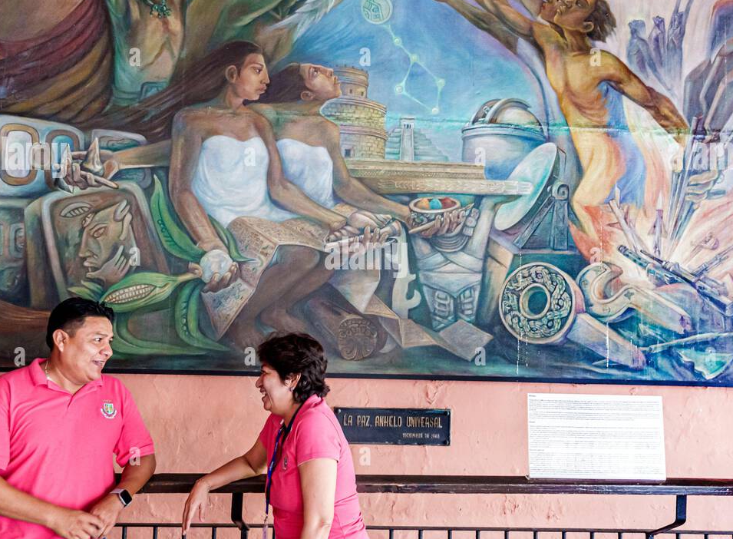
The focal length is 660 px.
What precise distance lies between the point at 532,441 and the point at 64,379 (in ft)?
6.03

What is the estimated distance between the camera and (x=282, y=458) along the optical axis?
2042 millimetres

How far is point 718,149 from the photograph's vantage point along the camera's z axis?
12.7ft

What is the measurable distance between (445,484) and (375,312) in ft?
3.82

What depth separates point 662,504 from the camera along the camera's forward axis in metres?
3.59

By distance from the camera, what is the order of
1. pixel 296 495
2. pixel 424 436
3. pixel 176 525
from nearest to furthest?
pixel 296 495
pixel 176 525
pixel 424 436

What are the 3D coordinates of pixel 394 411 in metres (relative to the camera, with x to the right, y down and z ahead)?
(0.16, 0.78, 3.60)

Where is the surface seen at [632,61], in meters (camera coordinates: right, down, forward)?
(1.56, -1.21, 3.91)

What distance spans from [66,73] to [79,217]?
82cm

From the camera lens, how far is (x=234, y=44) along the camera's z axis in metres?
3.77

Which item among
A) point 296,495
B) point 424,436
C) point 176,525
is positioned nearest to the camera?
point 296,495

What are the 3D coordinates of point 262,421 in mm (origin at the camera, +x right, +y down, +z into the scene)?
(-563, 824, 3562)

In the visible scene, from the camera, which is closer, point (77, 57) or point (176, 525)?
point (176, 525)

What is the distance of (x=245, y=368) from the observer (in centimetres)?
356

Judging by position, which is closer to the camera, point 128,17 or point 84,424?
point 84,424

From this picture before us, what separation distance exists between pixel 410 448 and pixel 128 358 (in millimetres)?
1597

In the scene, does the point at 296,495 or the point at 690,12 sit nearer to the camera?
the point at 296,495

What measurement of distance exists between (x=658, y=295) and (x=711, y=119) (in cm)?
109

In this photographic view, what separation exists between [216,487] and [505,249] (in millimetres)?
2082

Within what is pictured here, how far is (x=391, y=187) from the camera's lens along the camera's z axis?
12.2ft

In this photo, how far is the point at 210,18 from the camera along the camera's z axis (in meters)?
3.79

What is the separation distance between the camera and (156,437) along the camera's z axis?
3.52 meters

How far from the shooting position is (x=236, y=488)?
245 cm
